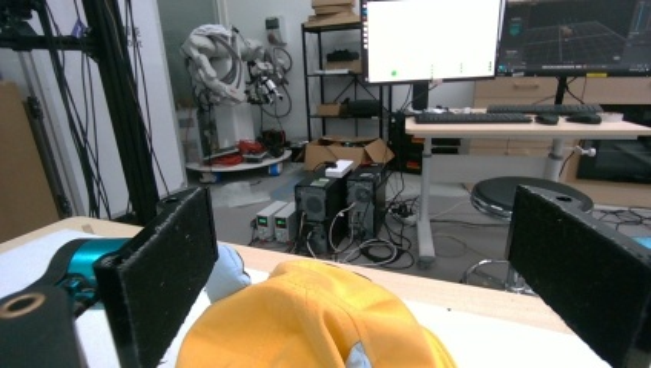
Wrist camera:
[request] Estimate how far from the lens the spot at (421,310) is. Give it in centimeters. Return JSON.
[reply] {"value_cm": 33}
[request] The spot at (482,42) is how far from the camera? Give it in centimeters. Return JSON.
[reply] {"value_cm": 145}
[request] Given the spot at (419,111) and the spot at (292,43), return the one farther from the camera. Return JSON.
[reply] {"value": "spot at (292,43)"}
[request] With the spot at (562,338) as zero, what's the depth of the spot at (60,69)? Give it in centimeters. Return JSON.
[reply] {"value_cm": 75}
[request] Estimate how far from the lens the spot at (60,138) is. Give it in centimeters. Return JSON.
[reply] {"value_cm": 157}
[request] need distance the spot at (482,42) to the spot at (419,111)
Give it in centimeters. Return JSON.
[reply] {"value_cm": 39}
